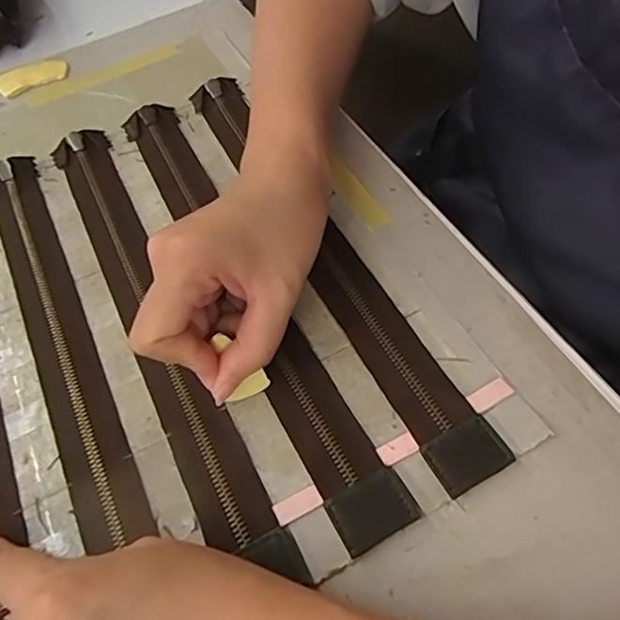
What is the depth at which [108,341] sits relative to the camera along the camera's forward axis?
0.302m

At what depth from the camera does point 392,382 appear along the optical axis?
0.278 metres

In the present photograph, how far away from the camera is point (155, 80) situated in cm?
41.5

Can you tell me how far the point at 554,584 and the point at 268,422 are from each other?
143 millimetres

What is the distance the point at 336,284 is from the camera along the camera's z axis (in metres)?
0.307

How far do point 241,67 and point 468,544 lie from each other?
1.175 ft

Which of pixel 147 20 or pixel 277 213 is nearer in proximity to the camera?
pixel 277 213

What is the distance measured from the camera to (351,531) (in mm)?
237

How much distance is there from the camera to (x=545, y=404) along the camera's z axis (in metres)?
0.264

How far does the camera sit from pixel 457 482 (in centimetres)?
24.4

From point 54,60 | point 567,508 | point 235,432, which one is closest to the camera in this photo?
point 567,508

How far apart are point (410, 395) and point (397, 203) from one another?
0.410ft

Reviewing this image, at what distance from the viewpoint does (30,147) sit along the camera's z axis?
38.9 centimetres

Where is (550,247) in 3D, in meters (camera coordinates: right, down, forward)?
(0.133, -0.035, 0.304)

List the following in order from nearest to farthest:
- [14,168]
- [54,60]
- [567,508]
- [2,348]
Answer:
[567,508] < [2,348] < [14,168] < [54,60]

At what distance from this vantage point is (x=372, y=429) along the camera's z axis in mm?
267

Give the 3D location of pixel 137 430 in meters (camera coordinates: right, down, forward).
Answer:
(-0.086, 0.060, 0.275)

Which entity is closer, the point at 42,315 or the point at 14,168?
the point at 42,315

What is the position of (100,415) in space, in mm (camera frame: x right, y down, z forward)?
(-107, 54, 280)

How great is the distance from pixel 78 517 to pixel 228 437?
77 millimetres

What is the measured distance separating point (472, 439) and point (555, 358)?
0.064m

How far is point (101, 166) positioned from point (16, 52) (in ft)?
0.540

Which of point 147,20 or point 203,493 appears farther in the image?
point 147,20
